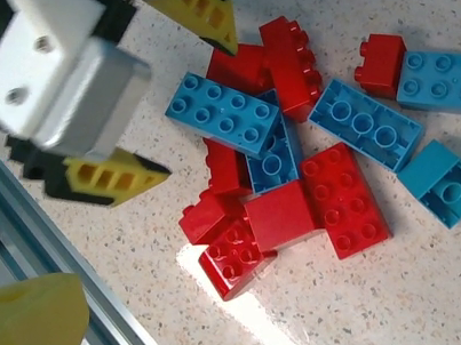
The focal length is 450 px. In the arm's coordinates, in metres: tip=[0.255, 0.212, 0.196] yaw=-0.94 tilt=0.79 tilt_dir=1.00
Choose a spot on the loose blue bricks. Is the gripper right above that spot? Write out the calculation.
Loose blue bricks: pixel (458, 79)
Going straight down, the gripper lands at: (414, 264)
Offset right in the picture ≈ 0.035 m
Offset up in the picture ≈ 0.102 m
Picture right, in the arm's axes = (cos(yaw), sin(yaw)) = (cos(-0.94), sin(-0.94)) = (0.590, -0.808)
Picture up, in the arm's axes = (-sin(yaw), cos(yaw)) = (0.808, 0.590)
Move = offset right * picture right + offset up * picture up = 0.035 * (0.590, -0.808) + 0.102 * (0.808, 0.590) = (0.103, 0.032) m
New position = tip + move = (0.255, 0.212) + (0.103, 0.032) = (0.358, 0.244) m
Length of the move = sqrt(0.103^2 + 0.032^2) = 0.108 m
Lined up (within 0.02 m)? 0.108 >= 0.02, so no
